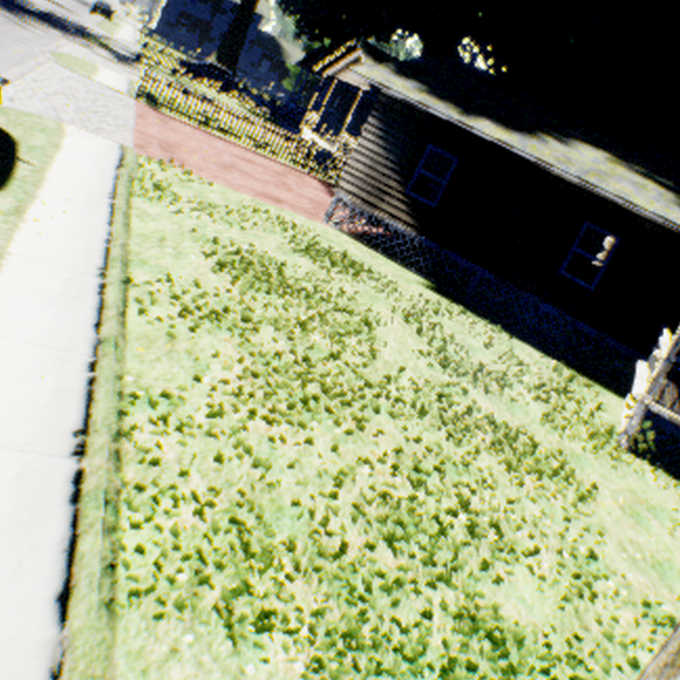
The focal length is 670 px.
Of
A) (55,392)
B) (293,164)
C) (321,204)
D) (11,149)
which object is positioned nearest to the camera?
(55,392)

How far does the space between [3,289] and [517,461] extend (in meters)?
7.04

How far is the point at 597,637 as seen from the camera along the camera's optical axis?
692 centimetres

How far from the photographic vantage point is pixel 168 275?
1074cm

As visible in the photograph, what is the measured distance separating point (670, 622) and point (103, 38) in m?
49.2

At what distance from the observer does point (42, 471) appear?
18.7ft

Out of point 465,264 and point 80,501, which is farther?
point 465,264

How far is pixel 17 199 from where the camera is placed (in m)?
10.7

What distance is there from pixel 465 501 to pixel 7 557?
4.96 metres

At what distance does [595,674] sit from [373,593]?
7.21 feet

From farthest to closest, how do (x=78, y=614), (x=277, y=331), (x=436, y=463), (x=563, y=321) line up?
1. (x=563, y=321)
2. (x=277, y=331)
3. (x=436, y=463)
4. (x=78, y=614)

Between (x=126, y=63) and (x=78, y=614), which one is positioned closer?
(x=78, y=614)

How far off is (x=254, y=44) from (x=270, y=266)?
7113cm

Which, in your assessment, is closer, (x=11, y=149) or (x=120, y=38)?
(x=11, y=149)

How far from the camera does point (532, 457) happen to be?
10482mm

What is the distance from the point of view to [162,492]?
6.19 metres

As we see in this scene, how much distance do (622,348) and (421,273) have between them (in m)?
5.95

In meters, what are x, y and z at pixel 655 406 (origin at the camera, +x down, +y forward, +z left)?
(1.23, 12.29, -5.97)

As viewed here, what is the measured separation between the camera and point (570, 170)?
15937 millimetres

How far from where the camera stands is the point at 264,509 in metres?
6.58

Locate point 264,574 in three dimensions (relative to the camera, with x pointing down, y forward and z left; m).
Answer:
(1.80, 5.80, 0.55)

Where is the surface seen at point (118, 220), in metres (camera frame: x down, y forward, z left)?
(-2.12, 11.85, 3.73)

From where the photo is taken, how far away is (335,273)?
50.6ft
